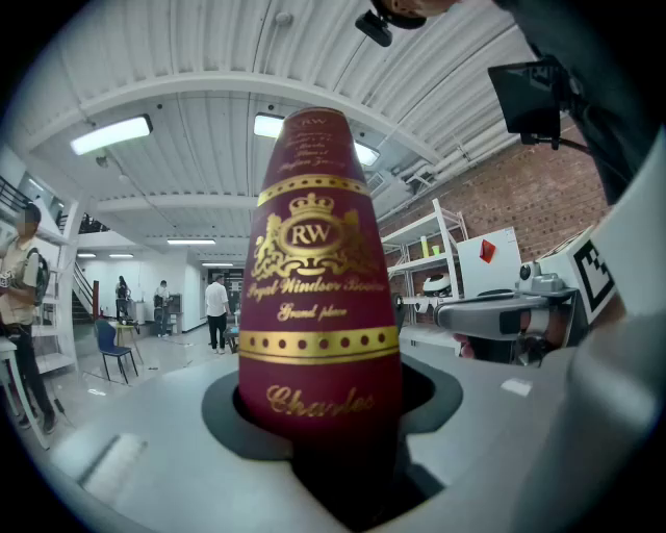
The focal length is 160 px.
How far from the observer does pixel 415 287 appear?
2.30m

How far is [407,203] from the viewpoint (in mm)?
2309

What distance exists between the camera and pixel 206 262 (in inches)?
193.04

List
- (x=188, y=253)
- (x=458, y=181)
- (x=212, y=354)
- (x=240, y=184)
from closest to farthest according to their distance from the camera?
(x=458, y=181) < (x=240, y=184) < (x=212, y=354) < (x=188, y=253)

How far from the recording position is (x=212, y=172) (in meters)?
1.75

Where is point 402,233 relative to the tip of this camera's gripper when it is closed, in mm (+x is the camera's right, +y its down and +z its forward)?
(878, -455, 1759)

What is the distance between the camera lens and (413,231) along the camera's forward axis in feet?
5.98

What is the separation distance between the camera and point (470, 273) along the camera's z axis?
1.12 m

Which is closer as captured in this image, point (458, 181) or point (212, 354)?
point (458, 181)

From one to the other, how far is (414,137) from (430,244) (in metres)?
1.41

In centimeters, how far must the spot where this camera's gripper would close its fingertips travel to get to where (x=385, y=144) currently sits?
225.3

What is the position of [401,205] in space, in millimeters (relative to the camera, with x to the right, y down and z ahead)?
(1160, -1007, 2424)

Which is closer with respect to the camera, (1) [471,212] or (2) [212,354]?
(1) [471,212]

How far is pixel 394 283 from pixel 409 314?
0.61m

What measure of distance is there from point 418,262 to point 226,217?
12.129ft

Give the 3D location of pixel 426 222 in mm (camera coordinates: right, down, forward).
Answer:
(1014, -466, 1517)

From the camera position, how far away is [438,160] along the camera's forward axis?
1.59 metres

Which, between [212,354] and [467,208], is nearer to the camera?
[467,208]

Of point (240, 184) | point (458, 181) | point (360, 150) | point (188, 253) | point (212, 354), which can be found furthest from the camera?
point (188, 253)

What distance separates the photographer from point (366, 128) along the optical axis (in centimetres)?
141.3

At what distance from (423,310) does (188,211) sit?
4.32 meters

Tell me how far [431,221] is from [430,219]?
79mm

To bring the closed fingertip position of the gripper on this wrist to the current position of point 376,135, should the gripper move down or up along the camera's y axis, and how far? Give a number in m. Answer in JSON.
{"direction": "up", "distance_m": 1.582}

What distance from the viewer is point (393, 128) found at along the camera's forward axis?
123.0 centimetres

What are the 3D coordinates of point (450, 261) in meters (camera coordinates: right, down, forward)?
(1.091, -0.034, 1.256)

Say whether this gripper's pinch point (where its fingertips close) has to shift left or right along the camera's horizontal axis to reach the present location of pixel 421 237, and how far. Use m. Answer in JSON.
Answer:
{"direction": "right", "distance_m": 0.977}

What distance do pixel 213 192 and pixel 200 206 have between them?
0.34 m
